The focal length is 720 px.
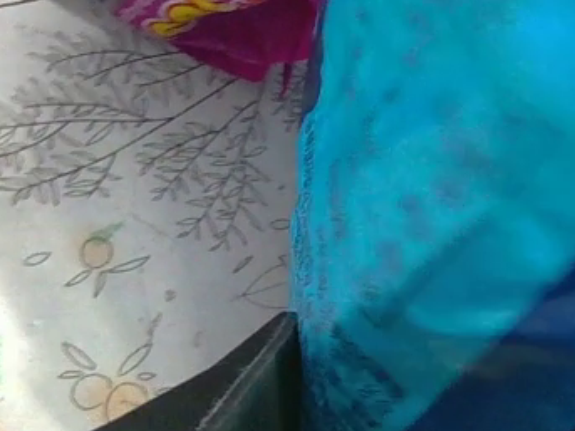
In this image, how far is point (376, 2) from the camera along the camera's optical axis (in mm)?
87

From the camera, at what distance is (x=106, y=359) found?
0.202 meters

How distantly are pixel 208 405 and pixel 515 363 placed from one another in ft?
0.130

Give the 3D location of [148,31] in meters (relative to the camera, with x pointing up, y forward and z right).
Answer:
(0.053, 0.220, -0.039)

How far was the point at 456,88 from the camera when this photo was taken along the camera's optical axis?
76 mm

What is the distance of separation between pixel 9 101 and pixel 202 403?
133 mm

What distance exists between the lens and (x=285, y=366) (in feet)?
0.407

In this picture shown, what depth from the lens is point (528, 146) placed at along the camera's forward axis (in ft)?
0.233

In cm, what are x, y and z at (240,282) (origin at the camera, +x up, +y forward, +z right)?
(-2.0, 22.4, -1.3)

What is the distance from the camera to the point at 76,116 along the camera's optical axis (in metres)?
0.210

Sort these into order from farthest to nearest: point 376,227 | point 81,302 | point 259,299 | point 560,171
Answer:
point 259,299 → point 81,302 → point 376,227 → point 560,171

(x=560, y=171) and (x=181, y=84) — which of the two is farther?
(x=181, y=84)

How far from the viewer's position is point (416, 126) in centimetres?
8.3

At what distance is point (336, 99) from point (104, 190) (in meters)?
0.125

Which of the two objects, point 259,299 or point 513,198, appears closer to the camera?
point 513,198

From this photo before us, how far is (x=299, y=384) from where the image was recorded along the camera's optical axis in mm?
136

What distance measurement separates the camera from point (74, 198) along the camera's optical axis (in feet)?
0.676

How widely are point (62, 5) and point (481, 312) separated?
0.169 meters

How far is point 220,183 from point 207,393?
131 mm

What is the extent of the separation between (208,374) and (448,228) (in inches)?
1.82

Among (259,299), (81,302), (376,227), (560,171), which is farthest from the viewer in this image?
(259,299)

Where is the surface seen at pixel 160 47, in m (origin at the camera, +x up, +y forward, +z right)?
(0.050, 0.226, -0.036)
